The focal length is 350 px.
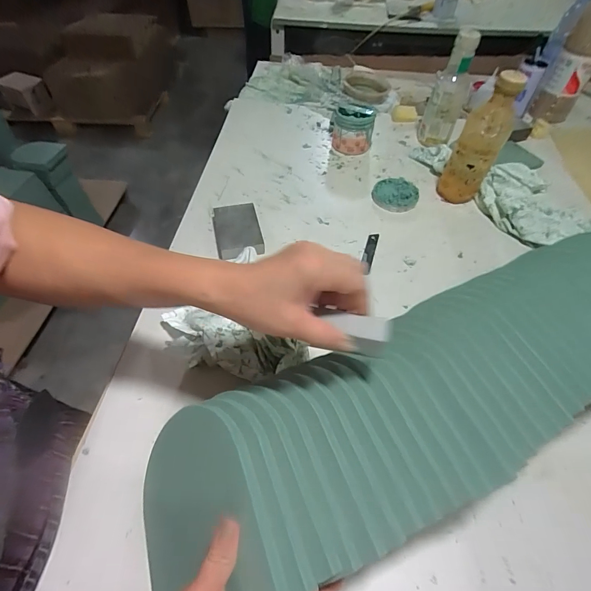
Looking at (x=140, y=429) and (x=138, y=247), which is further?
(x=140, y=429)

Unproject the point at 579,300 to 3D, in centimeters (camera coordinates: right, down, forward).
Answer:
(31.3, 0.6, 38.7)

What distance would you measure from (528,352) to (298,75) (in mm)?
866

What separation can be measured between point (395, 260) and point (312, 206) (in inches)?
7.21

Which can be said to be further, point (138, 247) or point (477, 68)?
point (477, 68)

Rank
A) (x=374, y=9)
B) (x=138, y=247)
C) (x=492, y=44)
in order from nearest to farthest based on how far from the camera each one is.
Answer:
(x=138, y=247)
(x=492, y=44)
(x=374, y=9)

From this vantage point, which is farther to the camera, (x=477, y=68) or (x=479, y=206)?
(x=477, y=68)

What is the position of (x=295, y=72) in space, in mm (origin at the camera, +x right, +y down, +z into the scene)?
(-1, -575, 905)

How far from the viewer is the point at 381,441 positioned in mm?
304

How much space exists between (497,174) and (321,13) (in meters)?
1.152

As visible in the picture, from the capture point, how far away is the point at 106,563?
0.325m

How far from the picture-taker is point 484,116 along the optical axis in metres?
0.553

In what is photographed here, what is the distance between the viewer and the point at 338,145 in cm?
74.3

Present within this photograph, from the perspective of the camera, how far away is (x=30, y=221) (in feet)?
0.968

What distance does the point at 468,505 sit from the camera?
0.364 metres

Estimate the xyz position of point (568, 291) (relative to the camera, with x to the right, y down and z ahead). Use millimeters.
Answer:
(307, -5, 395)

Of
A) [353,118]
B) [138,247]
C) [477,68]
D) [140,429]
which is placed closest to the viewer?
[138,247]

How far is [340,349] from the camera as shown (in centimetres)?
29.5

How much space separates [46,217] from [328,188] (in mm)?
491

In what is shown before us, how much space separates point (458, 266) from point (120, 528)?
566 millimetres

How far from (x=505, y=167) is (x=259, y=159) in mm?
474

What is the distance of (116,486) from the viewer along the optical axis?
37.3 cm

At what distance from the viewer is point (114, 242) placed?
30.4 centimetres
